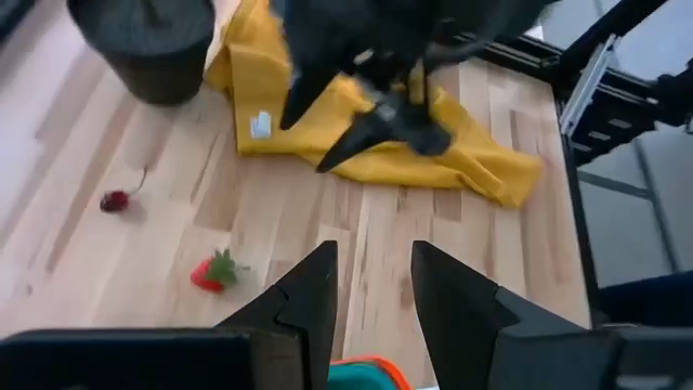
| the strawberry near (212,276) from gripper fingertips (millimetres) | 244 |
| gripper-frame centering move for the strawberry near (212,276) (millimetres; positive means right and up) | [-131, -116] |
